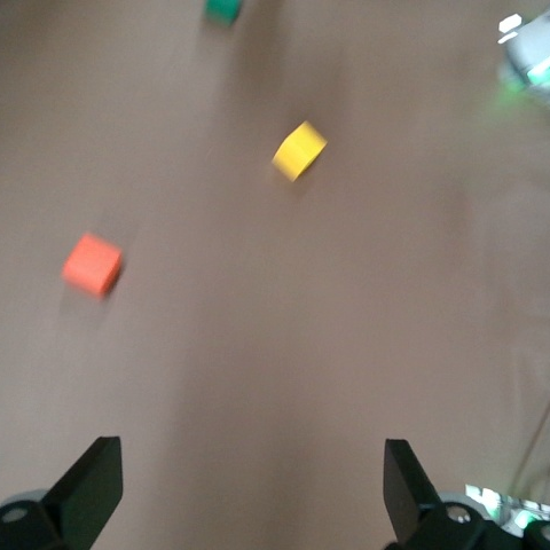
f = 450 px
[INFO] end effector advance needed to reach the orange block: 15 inches
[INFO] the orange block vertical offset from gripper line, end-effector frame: 2 inches up
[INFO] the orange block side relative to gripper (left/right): Left
